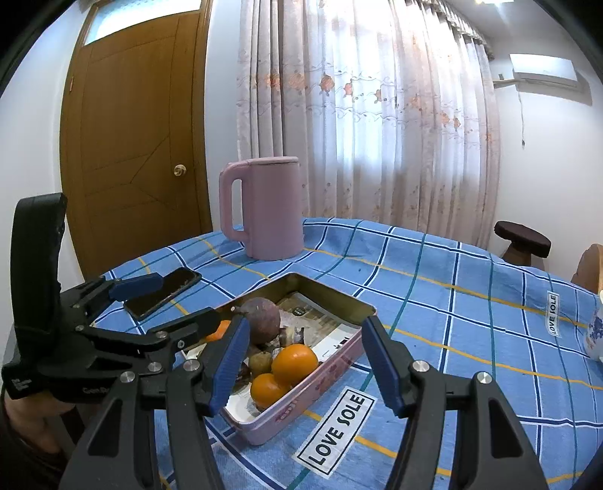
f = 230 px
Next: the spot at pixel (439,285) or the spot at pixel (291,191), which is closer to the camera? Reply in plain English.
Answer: Weighing the spot at pixel (439,285) against the spot at pixel (291,191) for camera distance, the nearer is the spot at pixel (439,285).
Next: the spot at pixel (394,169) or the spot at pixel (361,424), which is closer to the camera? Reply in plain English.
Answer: Weighing the spot at pixel (394,169) against the spot at pixel (361,424) for camera distance, the nearer is the spot at pixel (361,424).
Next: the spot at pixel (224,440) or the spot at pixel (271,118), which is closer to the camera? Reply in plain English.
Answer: Weighing the spot at pixel (224,440) against the spot at pixel (271,118) for camera distance, the nearer is the spot at pixel (224,440).
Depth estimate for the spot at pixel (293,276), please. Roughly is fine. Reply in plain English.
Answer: Looking through the camera, the spot at pixel (293,276) is about 345mm away.
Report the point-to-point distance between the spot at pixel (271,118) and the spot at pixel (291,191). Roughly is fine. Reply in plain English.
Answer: The spot at pixel (291,191) lies at a distance from the spot at pixel (271,118) of about 668mm.
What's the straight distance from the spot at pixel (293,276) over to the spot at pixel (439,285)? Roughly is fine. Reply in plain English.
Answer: distance from the spot at pixel (293,276) to the spot at pixel (439,285) is roughly 264mm
